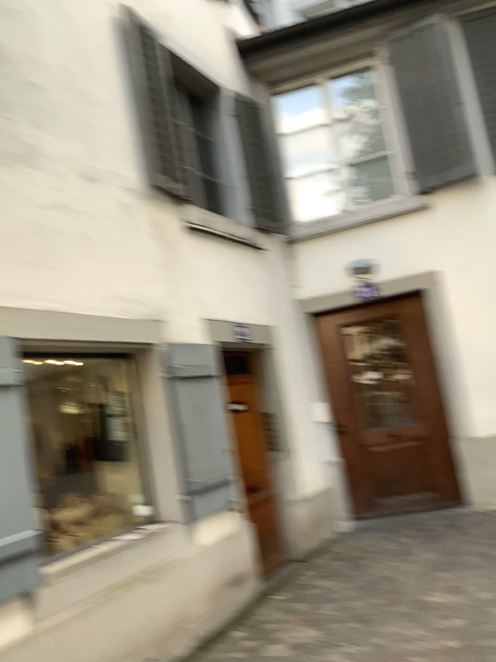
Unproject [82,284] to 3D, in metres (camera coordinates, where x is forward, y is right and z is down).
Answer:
(4.09, -0.97, -0.27)

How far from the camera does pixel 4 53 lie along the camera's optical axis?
388cm

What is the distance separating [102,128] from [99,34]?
741 mm

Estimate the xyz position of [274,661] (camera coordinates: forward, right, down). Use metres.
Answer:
(3.94, 0.15, 1.89)

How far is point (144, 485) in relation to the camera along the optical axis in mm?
4750

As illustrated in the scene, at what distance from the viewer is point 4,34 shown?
3.91 meters

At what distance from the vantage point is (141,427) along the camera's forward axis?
4.74 m

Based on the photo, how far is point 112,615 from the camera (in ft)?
12.1

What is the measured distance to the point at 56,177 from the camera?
4.09 m

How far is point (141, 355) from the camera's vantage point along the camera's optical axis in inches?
186

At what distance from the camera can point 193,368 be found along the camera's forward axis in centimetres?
485

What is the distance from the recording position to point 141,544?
4.02 metres

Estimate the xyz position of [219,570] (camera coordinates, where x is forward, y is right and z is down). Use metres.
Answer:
(4.74, -0.20, 1.65)
